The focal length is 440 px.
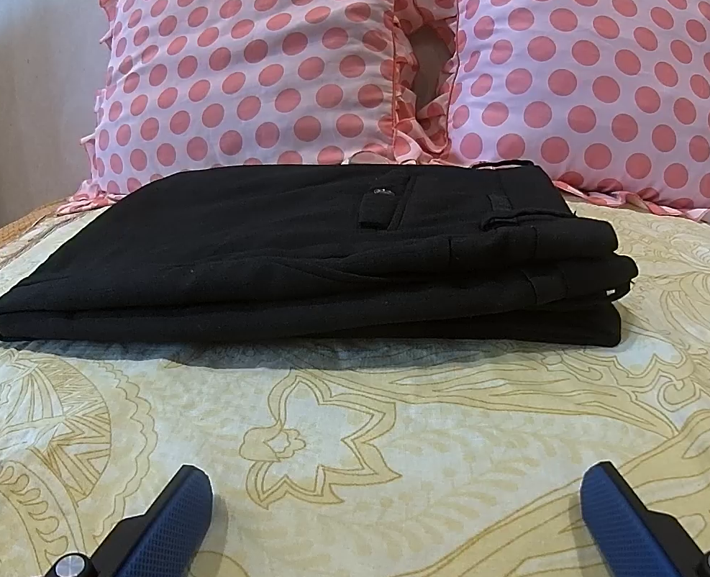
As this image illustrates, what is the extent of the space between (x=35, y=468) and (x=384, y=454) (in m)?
0.122

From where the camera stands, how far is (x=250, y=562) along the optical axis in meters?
0.090

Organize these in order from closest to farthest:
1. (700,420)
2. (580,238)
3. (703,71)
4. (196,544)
(196,544) → (700,420) → (580,238) → (703,71)

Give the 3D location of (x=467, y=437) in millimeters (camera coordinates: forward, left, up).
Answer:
(124, -34, -44)

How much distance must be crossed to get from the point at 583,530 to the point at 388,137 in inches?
16.58

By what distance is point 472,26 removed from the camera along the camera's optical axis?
1.359 ft

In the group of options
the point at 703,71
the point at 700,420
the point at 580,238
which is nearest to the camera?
the point at 700,420

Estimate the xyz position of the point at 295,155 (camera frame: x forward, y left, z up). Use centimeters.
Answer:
(45.3, 6.4, 14.2)

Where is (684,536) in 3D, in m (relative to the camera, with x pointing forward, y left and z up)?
(0.059, -0.065, -0.047)

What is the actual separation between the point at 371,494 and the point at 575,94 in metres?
0.411

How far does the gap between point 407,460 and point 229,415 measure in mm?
62

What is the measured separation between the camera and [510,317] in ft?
0.535

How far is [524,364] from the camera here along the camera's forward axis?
0.154 metres

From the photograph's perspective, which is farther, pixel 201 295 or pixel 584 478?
pixel 201 295

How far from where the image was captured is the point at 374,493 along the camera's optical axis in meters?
0.108

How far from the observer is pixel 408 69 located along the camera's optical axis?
0.485 meters

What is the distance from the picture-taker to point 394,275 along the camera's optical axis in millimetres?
158

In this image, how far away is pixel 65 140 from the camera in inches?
25.45

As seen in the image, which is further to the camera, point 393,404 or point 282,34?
point 282,34

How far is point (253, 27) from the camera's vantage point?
0.437 m

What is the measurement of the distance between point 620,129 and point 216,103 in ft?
1.386

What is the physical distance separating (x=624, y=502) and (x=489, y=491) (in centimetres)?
3.8

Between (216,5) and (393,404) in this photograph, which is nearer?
(393,404)
